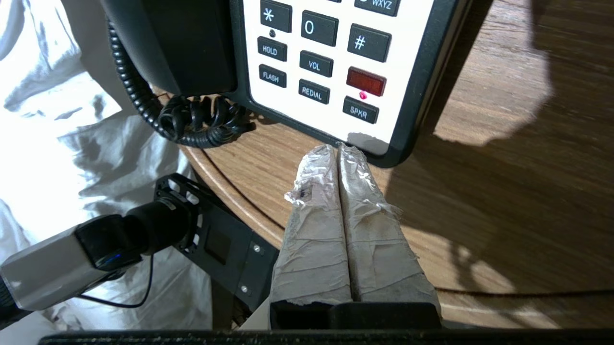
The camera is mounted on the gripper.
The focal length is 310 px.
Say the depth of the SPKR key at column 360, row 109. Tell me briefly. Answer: I'd say 5 inches.
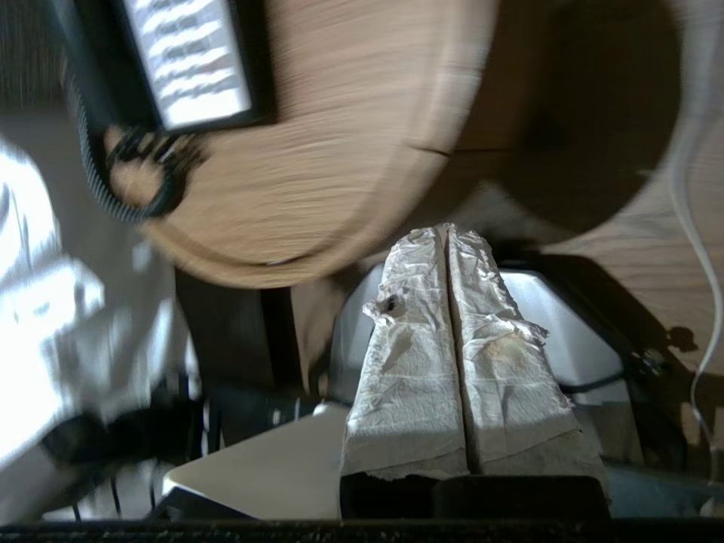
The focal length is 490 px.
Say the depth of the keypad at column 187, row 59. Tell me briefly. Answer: I'd say 13 inches.
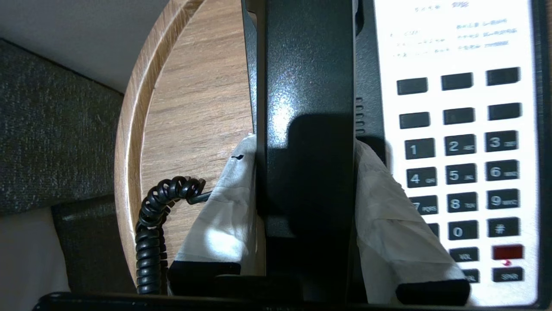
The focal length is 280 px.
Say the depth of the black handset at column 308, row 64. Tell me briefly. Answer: I'd say 4 inches.
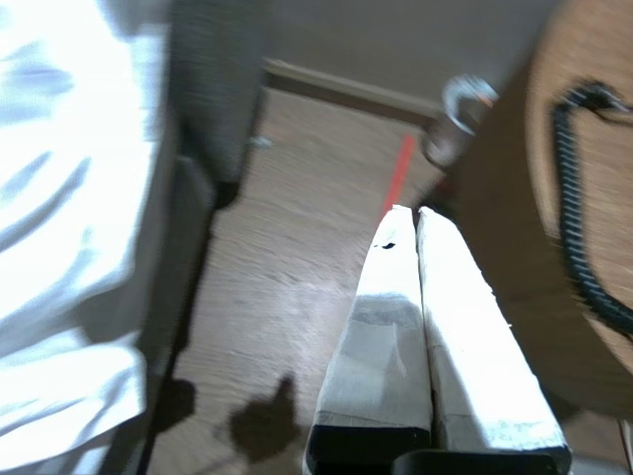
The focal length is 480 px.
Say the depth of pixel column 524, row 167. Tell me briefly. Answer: I'd say 12 inches.
